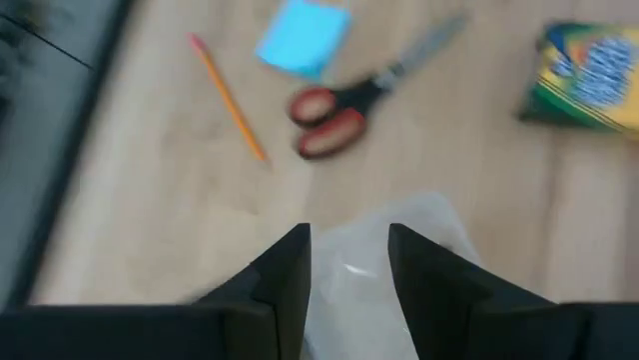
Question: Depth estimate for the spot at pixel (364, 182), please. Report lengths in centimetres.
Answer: 28.3cm

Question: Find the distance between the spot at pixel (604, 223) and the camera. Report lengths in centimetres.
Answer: 22.6cm

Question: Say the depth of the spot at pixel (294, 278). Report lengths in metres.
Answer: 0.076m

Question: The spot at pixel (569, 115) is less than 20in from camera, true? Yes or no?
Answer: yes

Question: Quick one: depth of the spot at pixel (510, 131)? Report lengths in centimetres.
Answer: 25.7cm

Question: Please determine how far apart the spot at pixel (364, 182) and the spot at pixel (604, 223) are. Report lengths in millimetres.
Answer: 174mm

